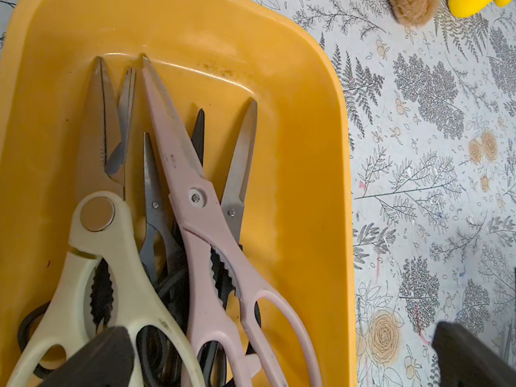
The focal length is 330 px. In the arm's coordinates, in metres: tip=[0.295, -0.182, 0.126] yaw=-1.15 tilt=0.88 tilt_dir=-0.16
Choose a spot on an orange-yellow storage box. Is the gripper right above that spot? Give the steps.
Orange-yellow storage box: at (283, 212)
Going straight down, the gripper lands at: (178, 293)
Error right in the image ≈ 0.076 m
Error up in the image ≈ 0.042 m
Image right, in the arm's axes = (cos(yaw), sin(yaw)) = (cos(-1.15), sin(-1.15)) = (0.408, -0.913)
Image up, in the arm's axes = (-sin(yaw), cos(yaw)) = (0.913, 0.408)
Move = error right × image right + error up × image up = 0.076 × (0.408, -0.913) + 0.042 × (0.913, 0.408) = (0.069, -0.052) m
New position = tip + move = (0.295, -0.182) + (0.069, -0.052) = (0.364, -0.234) m
Distance to move = √(0.069² + (-0.052)²) = 0.086 m
Lined up (within 0.02 m)? 0.086 ≥ 0.02, so no
